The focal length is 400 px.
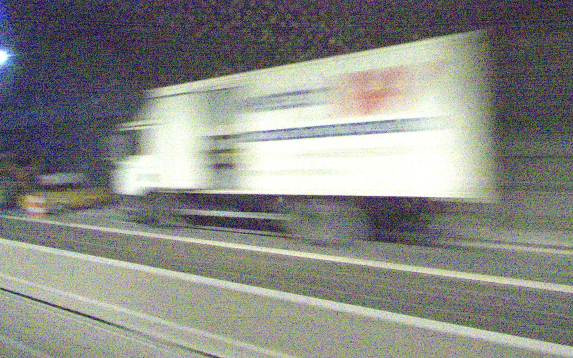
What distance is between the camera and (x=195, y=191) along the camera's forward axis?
8347 millimetres

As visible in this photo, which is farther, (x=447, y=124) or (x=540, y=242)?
(x=540, y=242)

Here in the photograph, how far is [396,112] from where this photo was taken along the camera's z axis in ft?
20.2

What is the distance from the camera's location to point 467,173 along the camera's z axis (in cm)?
614

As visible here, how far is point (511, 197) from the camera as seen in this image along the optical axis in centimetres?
858

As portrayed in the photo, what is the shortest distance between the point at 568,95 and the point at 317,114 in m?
5.19

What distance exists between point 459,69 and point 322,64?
2091mm

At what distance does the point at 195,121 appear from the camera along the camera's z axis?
26.5 feet

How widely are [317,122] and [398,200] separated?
1899mm

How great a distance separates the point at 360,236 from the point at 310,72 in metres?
3.38

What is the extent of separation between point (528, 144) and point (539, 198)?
3.55 ft

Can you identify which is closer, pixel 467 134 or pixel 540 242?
pixel 467 134

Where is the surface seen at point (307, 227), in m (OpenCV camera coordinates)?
(0.37, 0.84, 7.33)

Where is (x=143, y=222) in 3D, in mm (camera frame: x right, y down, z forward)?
(-3613, 1046, 10042)

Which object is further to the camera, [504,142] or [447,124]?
[504,142]

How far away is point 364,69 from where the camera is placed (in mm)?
6333

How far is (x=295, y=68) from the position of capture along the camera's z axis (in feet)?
22.7

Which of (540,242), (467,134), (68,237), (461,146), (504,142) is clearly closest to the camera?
(461,146)

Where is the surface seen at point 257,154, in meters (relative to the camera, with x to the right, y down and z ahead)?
(-0.55, -0.44, 7.48)

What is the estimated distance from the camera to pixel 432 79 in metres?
5.90

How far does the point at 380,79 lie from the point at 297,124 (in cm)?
161

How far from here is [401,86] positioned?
6080 millimetres

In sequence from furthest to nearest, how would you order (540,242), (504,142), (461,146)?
1. (504,142)
2. (540,242)
3. (461,146)
